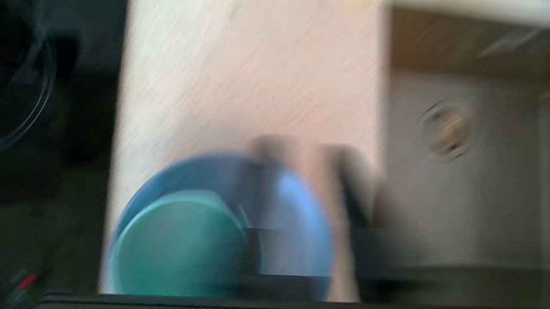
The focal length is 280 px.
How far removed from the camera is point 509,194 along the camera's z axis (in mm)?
581

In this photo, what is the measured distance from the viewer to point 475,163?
1.886 ft

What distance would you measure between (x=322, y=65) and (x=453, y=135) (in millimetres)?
408

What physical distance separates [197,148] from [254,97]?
81mm

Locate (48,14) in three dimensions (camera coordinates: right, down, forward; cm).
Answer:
(-23.0, -14.5, 28.0)

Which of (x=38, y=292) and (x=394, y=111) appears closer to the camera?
(x=38, y=292)

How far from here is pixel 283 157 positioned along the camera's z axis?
0.304 m

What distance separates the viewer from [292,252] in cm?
29.2

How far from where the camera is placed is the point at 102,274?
0.903ft

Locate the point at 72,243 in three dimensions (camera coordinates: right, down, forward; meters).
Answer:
(-0.202, 0.085, 0.274)

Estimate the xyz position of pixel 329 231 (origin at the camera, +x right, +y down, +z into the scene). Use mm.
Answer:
(58, 79, 301)

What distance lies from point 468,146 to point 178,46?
587 mm

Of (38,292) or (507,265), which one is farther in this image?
(507,265)

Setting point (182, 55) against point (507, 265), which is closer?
point (182, 55)

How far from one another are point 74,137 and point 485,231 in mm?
713

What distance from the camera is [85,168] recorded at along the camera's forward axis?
11.02 inches

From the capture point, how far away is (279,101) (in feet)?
1.006

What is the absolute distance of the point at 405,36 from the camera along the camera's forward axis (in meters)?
0.417

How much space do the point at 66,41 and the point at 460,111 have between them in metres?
0.673

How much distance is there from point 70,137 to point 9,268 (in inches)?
5.34

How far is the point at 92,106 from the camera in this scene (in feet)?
0.928
